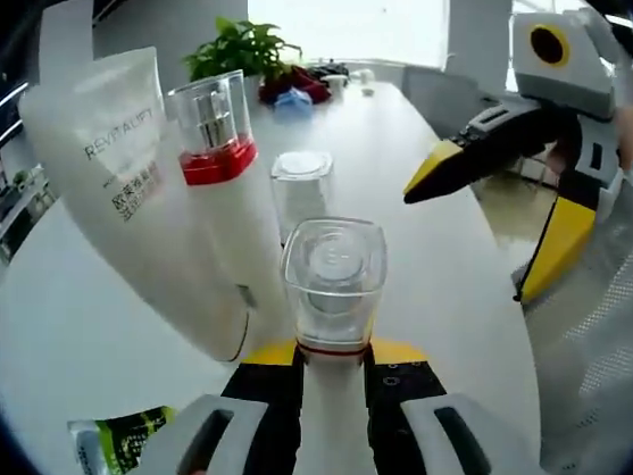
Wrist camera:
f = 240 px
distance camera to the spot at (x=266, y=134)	497 mm.
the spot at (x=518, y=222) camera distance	1334 mm.
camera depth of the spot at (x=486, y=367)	130 mm.
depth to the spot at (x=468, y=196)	292 mm.
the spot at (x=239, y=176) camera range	105 mm.
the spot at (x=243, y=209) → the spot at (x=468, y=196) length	313 mm.
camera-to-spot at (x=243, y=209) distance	114 mm.
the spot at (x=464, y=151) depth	115 mm.
